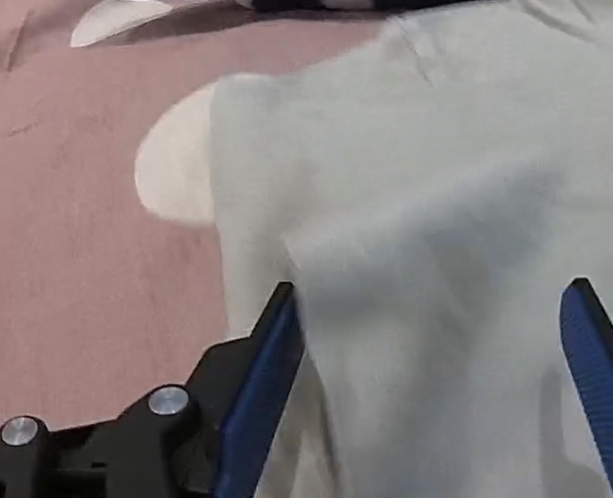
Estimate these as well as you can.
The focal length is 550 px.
please estimate depth for pixel column 218, row 261
=> 16.5 centimeters.
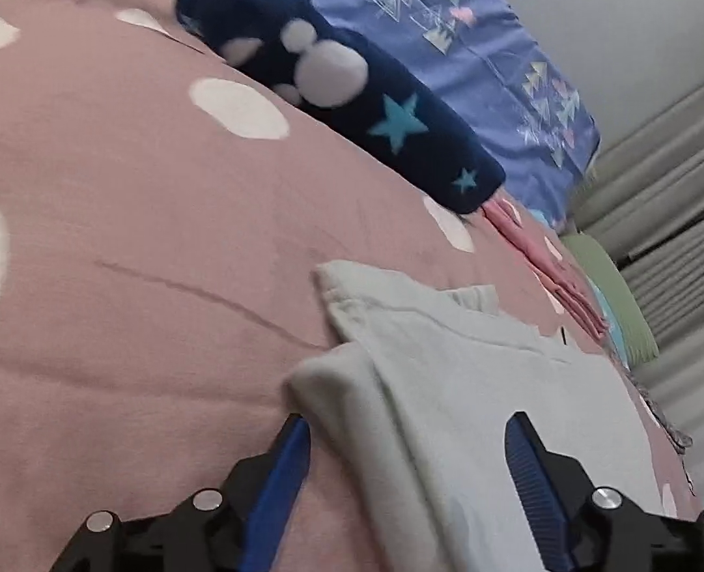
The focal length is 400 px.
please estimate depth for pixel column 460, row 240
=> 32.2 centimeters.
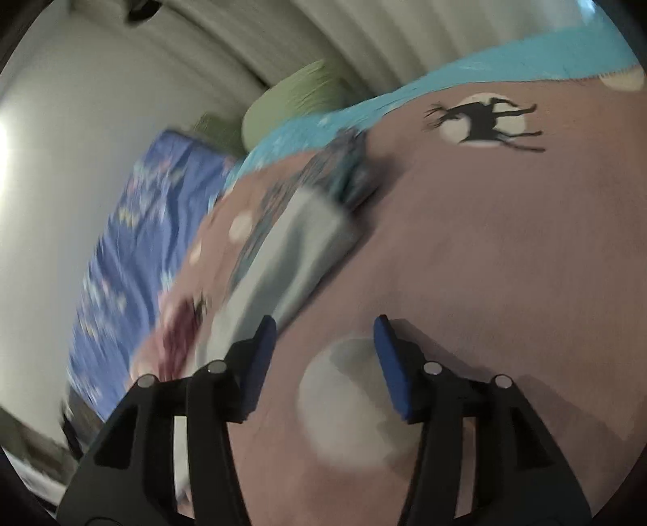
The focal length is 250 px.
please estimate depth for pixel column 265, row 414
=> 13.4 centimeters.
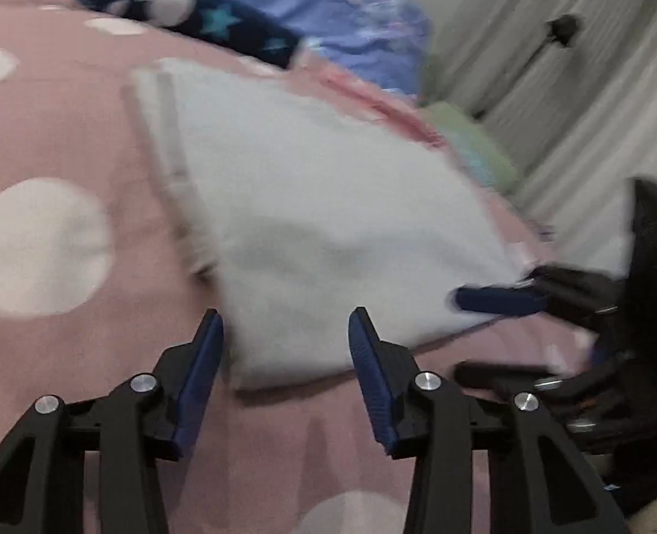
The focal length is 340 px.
please estimate depth for pixel column 487, row 295
=> 18.2 centimeters.
